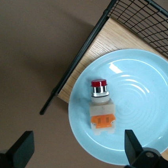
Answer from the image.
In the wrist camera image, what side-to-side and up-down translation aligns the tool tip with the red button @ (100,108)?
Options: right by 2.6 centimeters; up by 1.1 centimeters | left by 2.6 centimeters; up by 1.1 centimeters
right by 2.6 centimeters; up by 1.1 centimeters

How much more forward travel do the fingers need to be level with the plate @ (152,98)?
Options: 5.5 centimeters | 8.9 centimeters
8.9 centimeters

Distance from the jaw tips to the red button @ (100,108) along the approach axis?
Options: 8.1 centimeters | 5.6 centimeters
5.6 centimeters

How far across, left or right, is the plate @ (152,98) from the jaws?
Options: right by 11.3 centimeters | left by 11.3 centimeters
right by 11.3 centimeters

